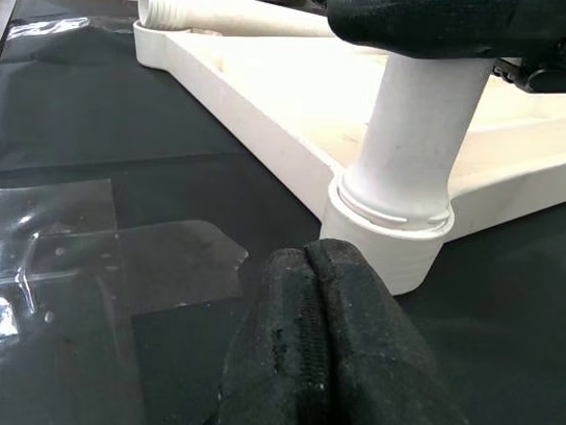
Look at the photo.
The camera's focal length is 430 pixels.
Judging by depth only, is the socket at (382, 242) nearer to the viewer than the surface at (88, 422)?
No.
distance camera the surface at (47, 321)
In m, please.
0.142
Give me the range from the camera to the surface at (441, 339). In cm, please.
15.9
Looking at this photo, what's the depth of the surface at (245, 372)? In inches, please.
2.3
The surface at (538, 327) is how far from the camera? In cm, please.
17.2
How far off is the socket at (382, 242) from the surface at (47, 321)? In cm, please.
12.0
